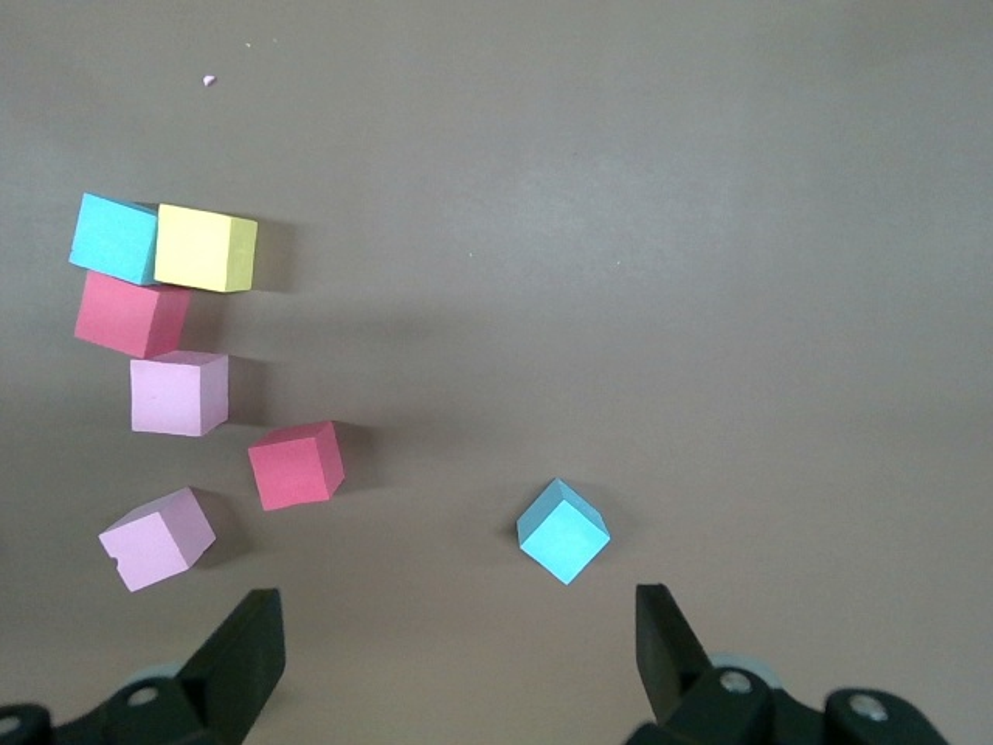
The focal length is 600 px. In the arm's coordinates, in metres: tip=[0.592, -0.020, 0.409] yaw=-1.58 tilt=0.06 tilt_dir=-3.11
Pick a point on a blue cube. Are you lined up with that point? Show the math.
Blue cube: pixel (560, 531)
Going straight down, the gripper lands at: (483, 364)
Offset right in the picture ≈ 0.067 m
Offset up in the picture ≈ -0.144 m
Picture right, in the arm's axes = (cos(yaw), sin(yaw)) = (cos(-1.58), sin(-1.58)) = (-0.009, -1.000)
Picture up, in the arm's axes = (-sin(yaw), cos(yaw)) = (1.000, -0.009)
Move = offset right × picture right + offset up × picture up = 0.067 × (-0.009, -1.000) + (-0.144) × (1.000, -0.009) = (-0.145, -0.066) m
Goal = tip + move = (0.592, -0.020) + (-0.145, -0.066) = (0.447, -0.086) m
Length of the move = √((-0.145)² + (-0.066)²) = 0.159 m
Lined up (within 0.02 m)? 0.159 ≥ 0.02, so no
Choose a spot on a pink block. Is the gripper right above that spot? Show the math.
Pink block: pixel (298, 466)
Going straight down, the gripper lands at: (483, 364)
Offset right in the picture ≈ -0.162 m
Offset up in the picture ≈ -0.077 m
Picture right, in the arm's axes = (cos(yaw), sin(yaw)) = (cos(-1.58), sin(-1.58)) = (-0.009, -1.000)
Picture up, in the arm's axes = (-sin(yaw), cos(yaw)) = (1.000, -0.009)
Move = offset right × picture right + offset up × picture up = -0.162 × (-0.009, -1.000) + (-0.077) × (1.000, -0.009) = (-0.076, 0.163) m
Goal = tip + move = (0.592, -0.020) + (-0.076, 0.163) = (0.516, 0.143) m
Length of the move = √((-0.076)² + 0.163²) = 0.180 m
Lined up (within 0.02 m)? 0.180 ≥ 0.02, so no
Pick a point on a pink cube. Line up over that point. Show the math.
Pink cube: pixel (177, 387)
Going straight down, the gripper lands at: (483, 364)
Offset right in the picture ≈ -0.261 m
Offset up in the picture ≈ -0.005 m
Picture right, in the arm's axes = (cos(yaw), sin(yaw)) = (cos(-1.58), sin(-1.58)) = (-0.009, -1.000)
Picture up, in the arm's axes = (-sin(yaw), cos(yaw)) = (1.000, -0.009)
Move = offset right × picture right + offset up × picture up = -0.261 × (-0.009, -1.000) + (-0.005) × (1.000, -0.009) = (-0.003, 0.261) m
Goal = tip + move = (0.592, -0.020) + (-0.003, 0.261) = (0.589, 0.241) m
Length of the move = √((-0.003)² + 0.261²) = 0.261 m
Lined up to begin with (within 0.02 m)? 0.261 ≥ 0.02, so no
